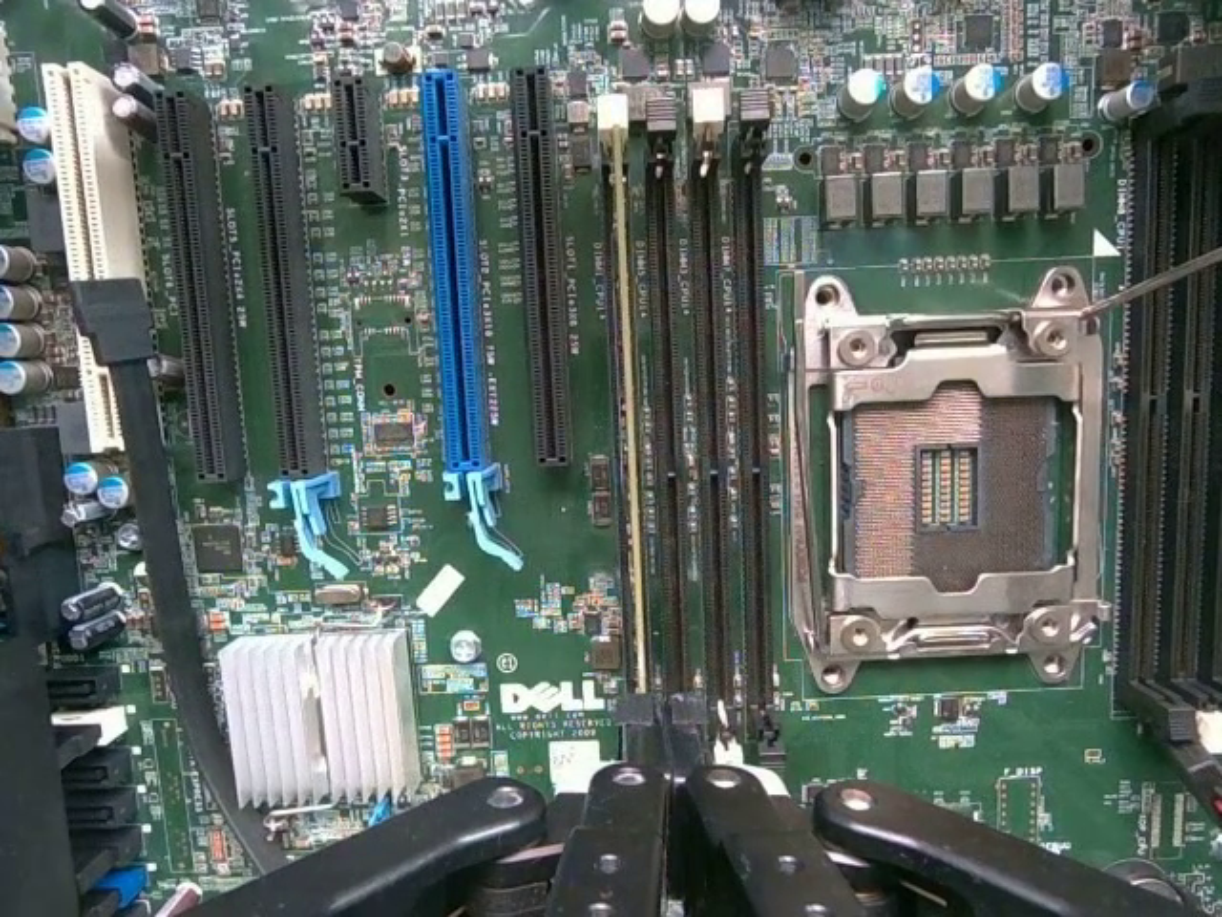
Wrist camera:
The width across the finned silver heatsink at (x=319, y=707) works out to 45mm.
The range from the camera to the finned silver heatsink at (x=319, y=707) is 187mm.
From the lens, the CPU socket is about 181mm away.
